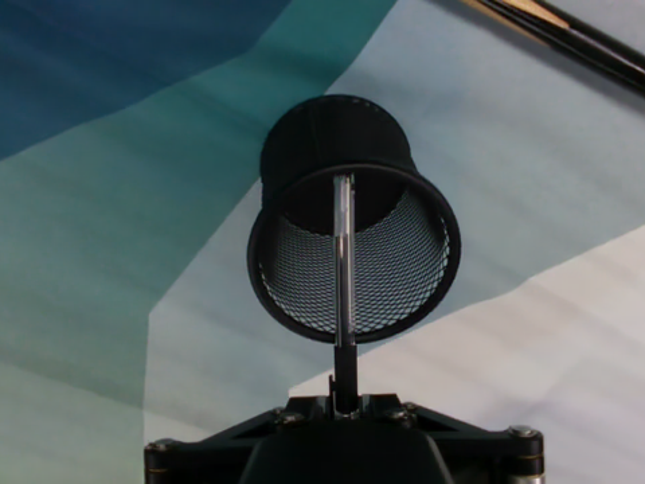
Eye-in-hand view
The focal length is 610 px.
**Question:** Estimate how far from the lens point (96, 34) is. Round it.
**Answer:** 29 centimeters

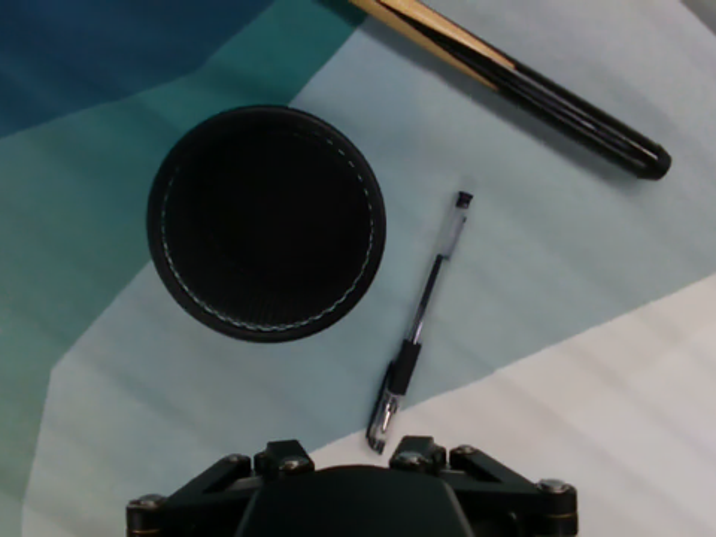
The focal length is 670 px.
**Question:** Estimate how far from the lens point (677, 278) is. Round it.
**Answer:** 37 centimeters

